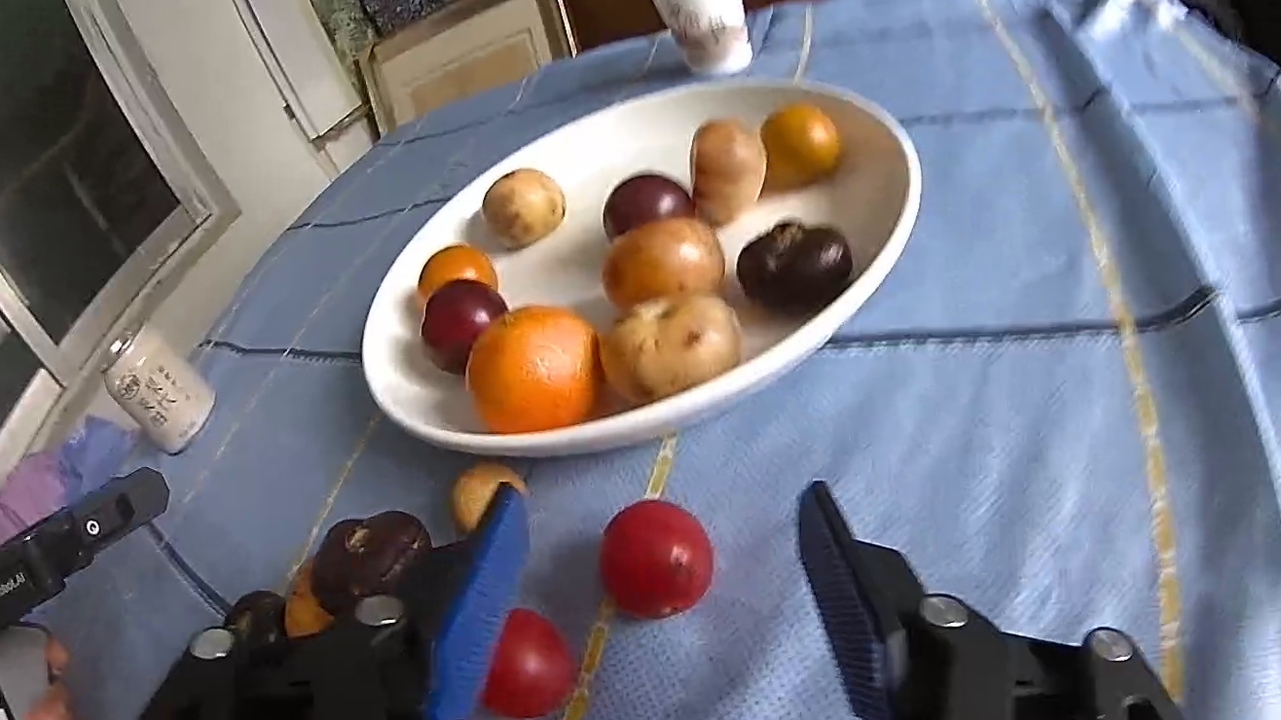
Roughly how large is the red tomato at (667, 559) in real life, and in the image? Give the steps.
Physical span ≈ 3.0 cm
Endpoints: (600, 559), (713, 559)
Apparent span = 713 − 600 = 113 px
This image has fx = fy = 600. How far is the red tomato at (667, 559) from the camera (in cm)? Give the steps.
Depth = focal length × physical span ÷ apparent span = 600 × 3.0 ÷ 113 = 15.9 cm
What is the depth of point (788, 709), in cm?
12.8
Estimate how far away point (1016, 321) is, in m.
0.185
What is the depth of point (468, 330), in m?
0.229
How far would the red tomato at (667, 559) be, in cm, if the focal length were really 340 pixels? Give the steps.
Depth = focal length × physical span ÷ apparent span = 340 × 3.0 ÷ 113 = 9.0 cm
